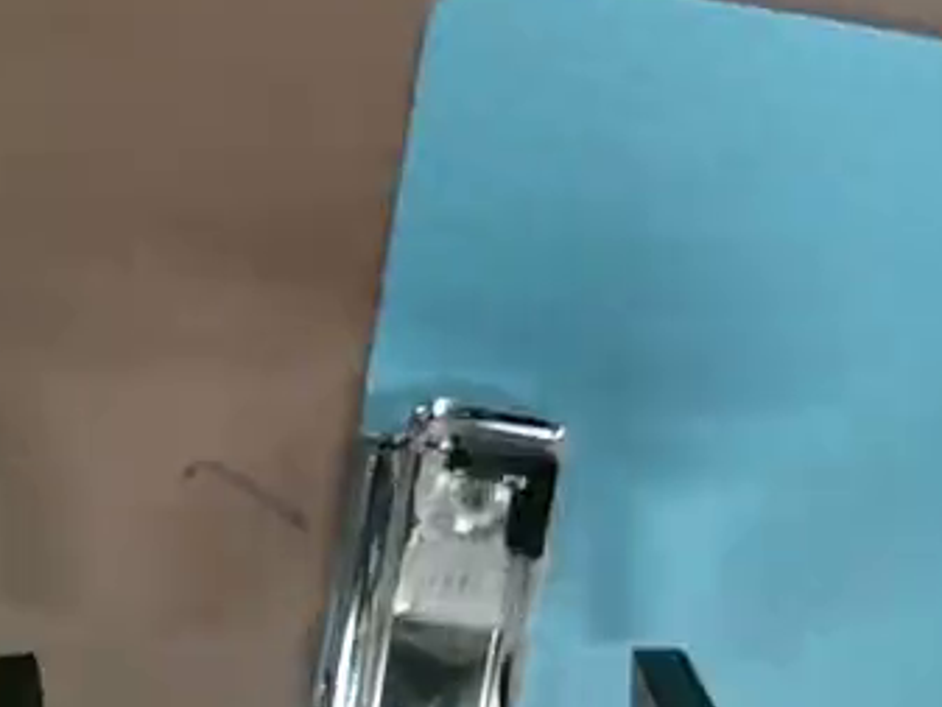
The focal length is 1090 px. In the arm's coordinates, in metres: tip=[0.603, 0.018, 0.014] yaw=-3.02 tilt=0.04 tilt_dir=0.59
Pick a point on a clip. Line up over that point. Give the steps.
Clip: at (445, 663)
Spot straight below the gripper: (350, 649)
Error right in the picture: about 0.014 m
Error up in the picture: about -0.002 m
Picture right, in the arm's axes = (cos(yaw), sin(yaw)) = (cos(-3.02), sin(-3.02)) = (-0.993, -0.121)
Picture up, in the arm's axes = (-sin(yaw), cos(yaw)) = (0.121, -0.993)
Move = error right * picture right + error up * picture up = 0.014 * (-0.993, -0.121) + (-0.002) * (0.121, -0.993) = (-0.014, 0.000) m
Target = tip + move = (0.603, 0.018) + (-0.014, 0.000) = (0.589, 0.018) m
Distance to move = sqrt((-0.014)^2 + 0.000^2) = 0.014 m
Lined up before moving (within 0.02 m)? 0.014 < 0.02, so yes
